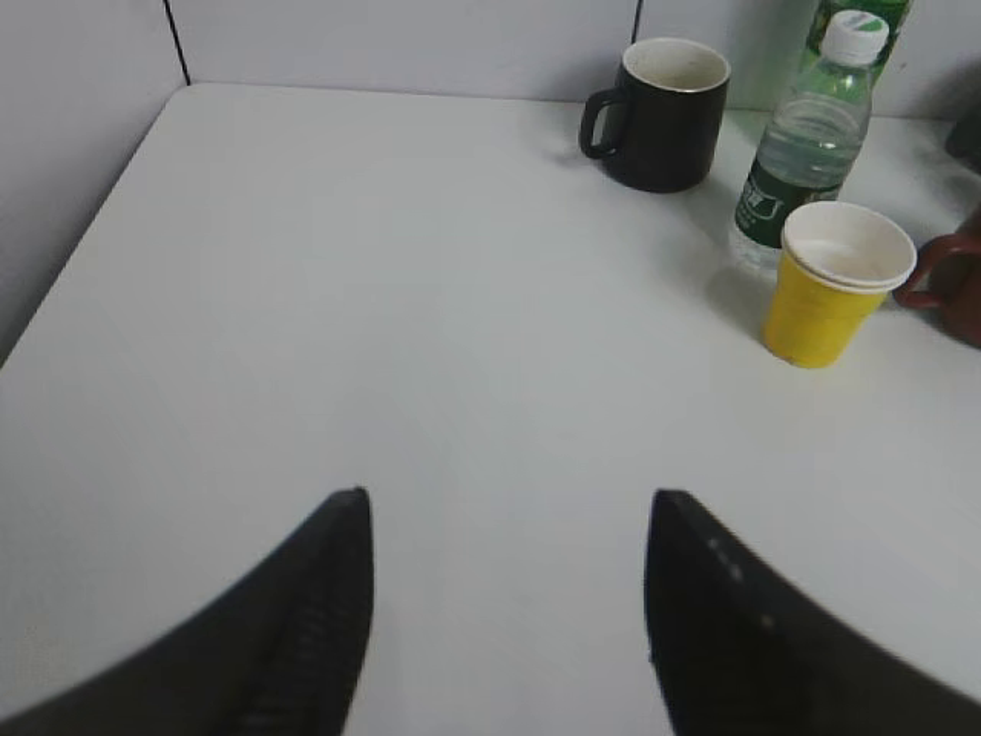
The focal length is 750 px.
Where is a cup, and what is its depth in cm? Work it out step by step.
Pixel: (666, 103)
Edge pixels: (636, 188), (670, 39)
Span in the image = sqrt((670 - 636)^2 + (188 - 39)^2) = 153 px
Actual span: about 12.2 cm
Depth = focal length * actual span / span in the image = 750 * 12.2 / 153 = 59.8 cm
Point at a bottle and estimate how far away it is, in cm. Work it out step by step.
Pixel: (819, 126)
Edge pixels: (770, 122), (853, 164)
Span in the image = sqrt((853 - 770)^2 + (164 - 122)^2) = 93 px
Actual span: about 5.7 cm
Depth = focal length * actual span / span in the image = 750 * 5.7 / 93 = 46.0 cm
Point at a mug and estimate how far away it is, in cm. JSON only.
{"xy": [952, 256], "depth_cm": 48.3}
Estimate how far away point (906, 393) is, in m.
0.461
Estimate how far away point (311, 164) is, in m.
0.597
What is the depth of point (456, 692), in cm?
32.6
